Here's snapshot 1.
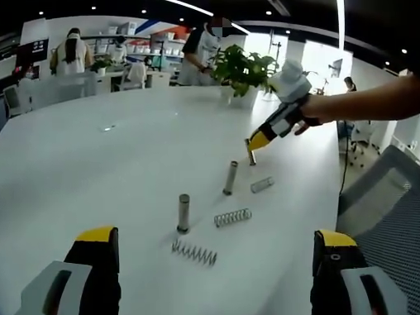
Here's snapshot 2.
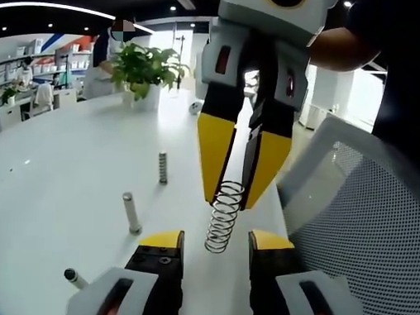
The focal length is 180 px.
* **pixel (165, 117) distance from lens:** 682 mm
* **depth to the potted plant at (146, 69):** 643 mm
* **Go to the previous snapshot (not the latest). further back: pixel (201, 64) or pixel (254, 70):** Pixel (201, 64)
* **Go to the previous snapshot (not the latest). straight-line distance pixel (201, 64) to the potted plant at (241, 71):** 796 mm
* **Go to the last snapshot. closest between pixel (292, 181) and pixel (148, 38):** Pixel (292, 181)
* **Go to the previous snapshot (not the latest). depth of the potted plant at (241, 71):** 756 mm
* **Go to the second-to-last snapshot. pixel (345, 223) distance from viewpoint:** 252 mm
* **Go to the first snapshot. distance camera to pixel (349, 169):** 2152 mm
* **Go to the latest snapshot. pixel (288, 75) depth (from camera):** 105 mm
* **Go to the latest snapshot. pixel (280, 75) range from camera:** 104 mm
